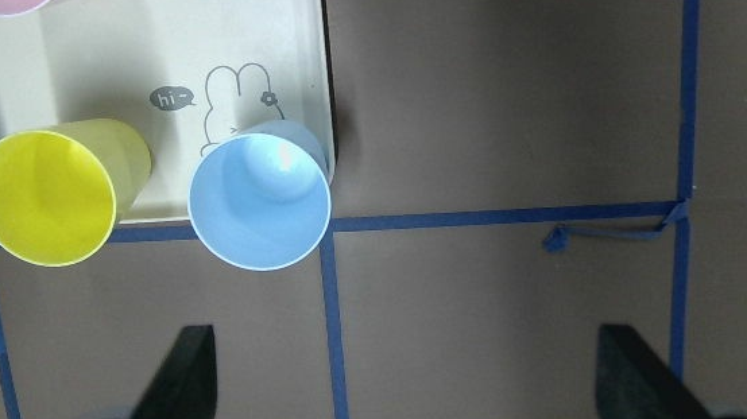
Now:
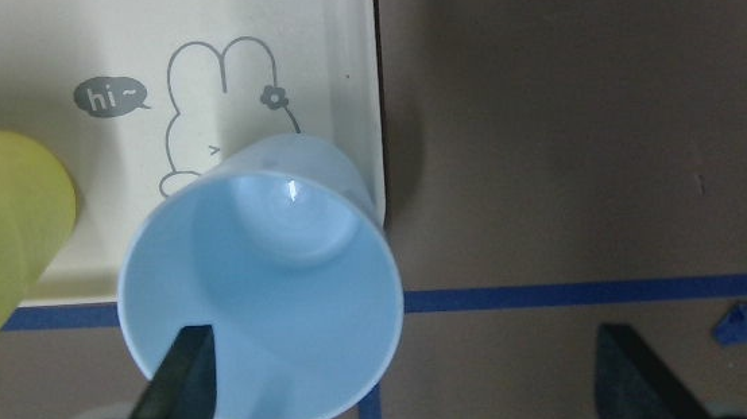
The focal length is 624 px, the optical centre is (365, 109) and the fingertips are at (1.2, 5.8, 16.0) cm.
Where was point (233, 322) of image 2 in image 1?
[247, 226]
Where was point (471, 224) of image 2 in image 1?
[389, 176]
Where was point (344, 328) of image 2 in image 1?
[307, 222]
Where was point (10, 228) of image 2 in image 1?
[125, 166]
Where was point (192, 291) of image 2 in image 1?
[224, 208]
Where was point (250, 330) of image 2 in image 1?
[257, 230]
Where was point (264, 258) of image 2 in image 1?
[264, 196]
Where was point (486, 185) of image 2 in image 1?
[398, 152]
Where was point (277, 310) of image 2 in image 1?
[271, 222]
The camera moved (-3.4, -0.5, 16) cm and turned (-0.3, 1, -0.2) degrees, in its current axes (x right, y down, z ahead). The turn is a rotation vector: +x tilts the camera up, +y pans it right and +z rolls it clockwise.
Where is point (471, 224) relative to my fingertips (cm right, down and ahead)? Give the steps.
Match in image 1: (389, 176)
Lens distortion: small
Corrected for the turn = (389, 176) rotated by (0.3, -1, 0.2) degrees = (378, 173)
Shift in x = 378 - 471 = -93 px
Pixels from centre = 378 - 365 = 13 px
Depth = (focal length * move right - pixels from centre * move ahead) / shift = (624 * (-3.4) - 13 * 16) / (-93) = (-2121.6 - 208) / (-93) = -2329.6 / (-93) = 25.0 cm
Right of the camera = (x - centre x) * depth / focal length = (471 - 365) * 25.0 / 624 = 4.2 cm
Down from the camera = (y - centre y) * depth / focal length = (224 - 109) * 25.0 / 624 = 4.6 cm
Offset = (right, down, depth) - fingertips = (4.2, 4.6, 25.0) - (1.2, 5.8, 16.0) = (3.0, -1.2, 9.0) cm
Between the fingers? no
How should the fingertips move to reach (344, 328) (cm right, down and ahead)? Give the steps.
Match in image 1: (307, 222)
Lens distortion: small
Corrected for the turn = (307, 222) rotated by (0.3, -1, 0.2) degrees = (296, 219)
Shift in y = 219 - 328 = -109 px
Pixels from centre = 219 - 109 = 110 px
Depth = (focal length * move down - pixels from centre * move ahead) / shift = (624 * (-0.5) - 110 * 16) / (-109) = (-312 - 1760) / (-109) = -2072 / (-109) = 19.0 cm
Right of the camera = (x - centre x) * depth / focal length = (344 - 365) * 19.0 / 624 = -0.6 cm
Down from the camera = (y - centre y) * depth / focal length = (328 - 109) * 19.0 / 624 = 6.7 cm
Offset = (right, down, depth) - fingertips = (-0.6, 6.7, 19.0) - (1.2, 5.8, 16.0) = (-1.8, 0.9, 3.0) cm
Between the fingers? no
